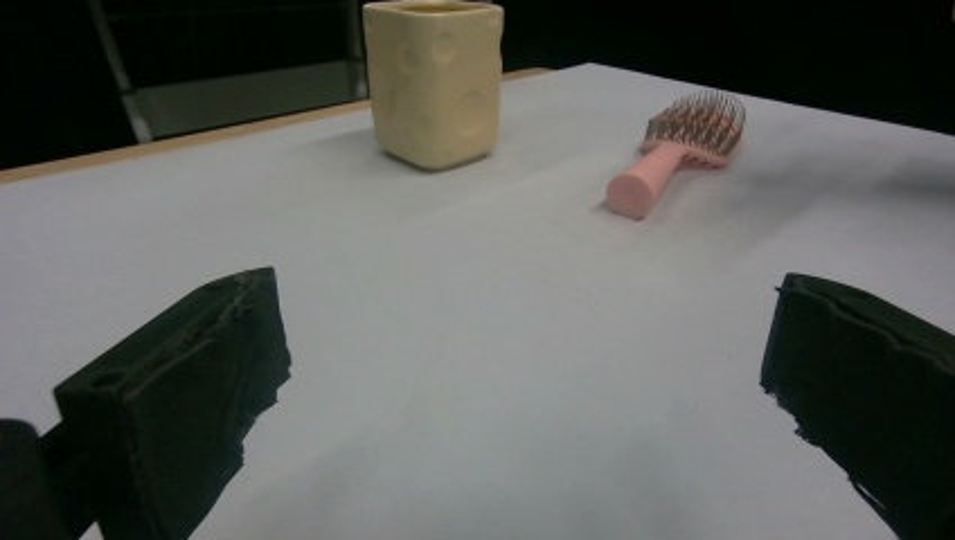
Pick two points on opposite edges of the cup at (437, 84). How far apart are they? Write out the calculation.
Actual span ≈ 9.7 cm
Opposite edges: (370, 84), (498, 84)
Apparent span = 498 − 370 = 128 px
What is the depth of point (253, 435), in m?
0.176
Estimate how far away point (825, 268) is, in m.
0.276
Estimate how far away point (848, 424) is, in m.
0.072
